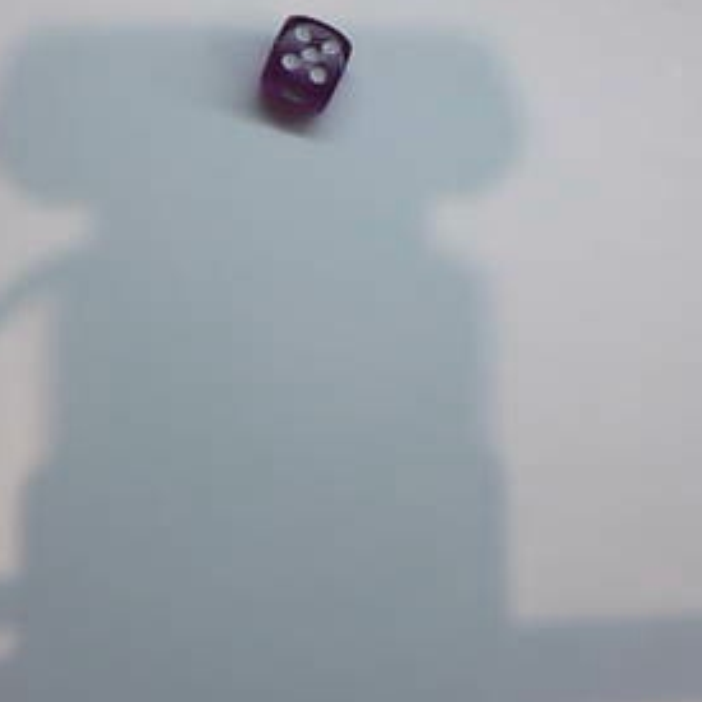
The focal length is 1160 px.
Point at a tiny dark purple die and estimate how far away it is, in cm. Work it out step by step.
Location: (302, 67)
Edge pixels: (278, 120), (326, 24)
Size in pixels = sqrt((326 - 278)^2 + (120 - 24)^2) = 107 px
Physical size: about 1.9 cm
Distance = focal length * physical size / size in pixels = 1160 * 1.9 / 107 = 20.6 cm
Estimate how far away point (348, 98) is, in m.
0.203
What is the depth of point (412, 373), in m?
0.201
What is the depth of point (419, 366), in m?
0.201
